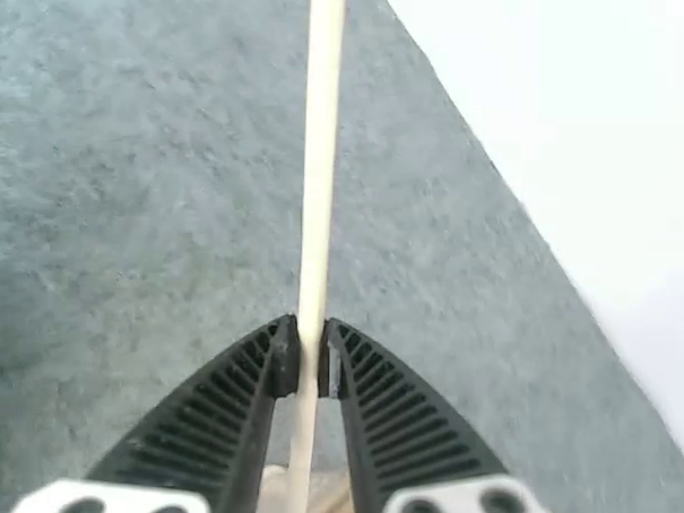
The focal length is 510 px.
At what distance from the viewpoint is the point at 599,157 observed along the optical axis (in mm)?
460

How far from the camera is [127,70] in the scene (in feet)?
1.397

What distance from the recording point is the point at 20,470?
296mm

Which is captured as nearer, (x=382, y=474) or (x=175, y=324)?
(x=382, y=474)

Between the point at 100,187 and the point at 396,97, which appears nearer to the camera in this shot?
the point at 100,187

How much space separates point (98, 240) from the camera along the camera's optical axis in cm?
36.4

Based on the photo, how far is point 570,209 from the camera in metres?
0.498

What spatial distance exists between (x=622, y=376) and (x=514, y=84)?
0.301 metres

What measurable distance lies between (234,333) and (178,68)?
0.786 ft

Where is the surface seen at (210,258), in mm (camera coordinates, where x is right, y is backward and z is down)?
(-99, -387, 1)

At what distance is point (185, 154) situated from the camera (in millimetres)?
415

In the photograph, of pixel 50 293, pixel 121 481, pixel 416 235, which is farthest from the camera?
pixel 416 235

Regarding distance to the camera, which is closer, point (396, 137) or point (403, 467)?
point (403, 467)

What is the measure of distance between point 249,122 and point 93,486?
1.328 feet

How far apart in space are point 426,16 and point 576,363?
381 mm

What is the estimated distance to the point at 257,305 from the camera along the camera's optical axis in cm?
38.7

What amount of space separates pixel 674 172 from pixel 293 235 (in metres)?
0.314

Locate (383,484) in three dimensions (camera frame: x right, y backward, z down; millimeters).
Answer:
(7, -83, 37)

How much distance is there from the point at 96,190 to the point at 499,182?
0.382 metres

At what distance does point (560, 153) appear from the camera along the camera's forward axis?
0.486 metres

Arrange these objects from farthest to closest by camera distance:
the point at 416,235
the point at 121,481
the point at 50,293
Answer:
1. the point at 416,235
2. the point at 50,293
3. the point at 121,481

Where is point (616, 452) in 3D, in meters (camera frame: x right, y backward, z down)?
(0.247, -0.469, 0.176)

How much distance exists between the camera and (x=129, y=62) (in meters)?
0.429
